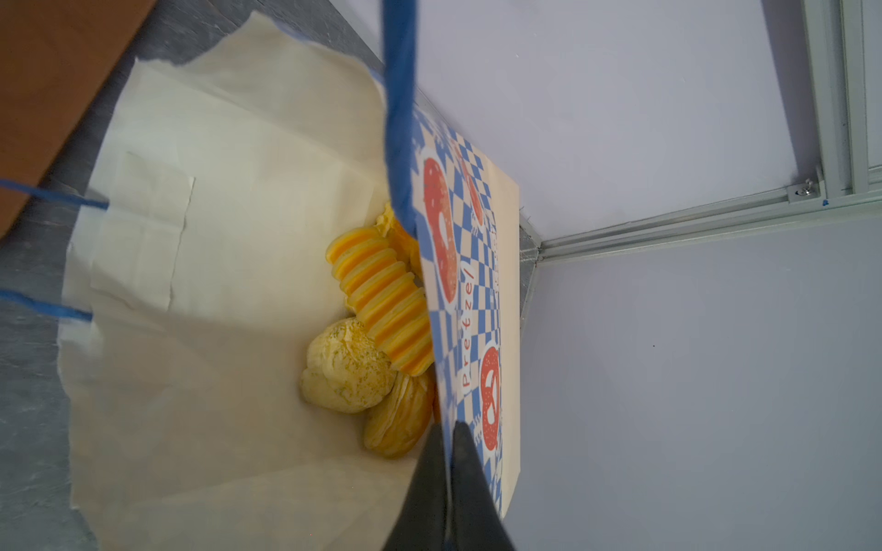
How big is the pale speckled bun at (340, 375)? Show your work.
Actual size ≈ 7.7 cm
Edges: (307, 402), (376, 347)
Size in the image = √((376 - 307)² + (402 - 347)²) = 88 px
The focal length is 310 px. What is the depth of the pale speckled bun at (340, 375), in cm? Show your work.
Depth = focal length × actual size / size in the image = 310 × 7.7 / 88 = 27.1 cm
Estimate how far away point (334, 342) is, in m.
0.279
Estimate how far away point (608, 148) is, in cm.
44.6
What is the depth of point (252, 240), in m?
0.272
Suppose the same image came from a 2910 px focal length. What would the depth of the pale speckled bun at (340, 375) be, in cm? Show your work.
Depth = focal length × actual size / size in the image = 2910 × 7.7 / 88 = 254.6 cm
